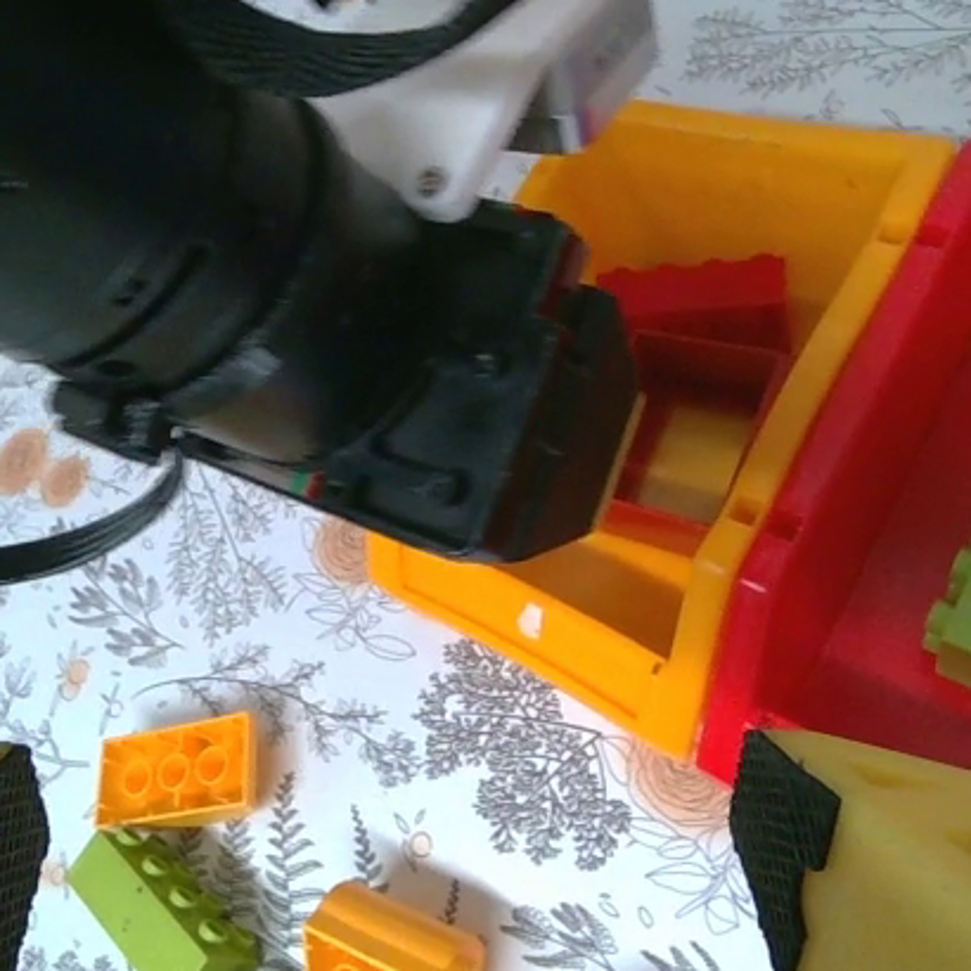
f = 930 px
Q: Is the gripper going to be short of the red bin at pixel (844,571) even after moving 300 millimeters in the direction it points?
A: No.
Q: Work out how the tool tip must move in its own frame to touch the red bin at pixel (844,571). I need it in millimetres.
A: 132 right; 74 down; 147 forward
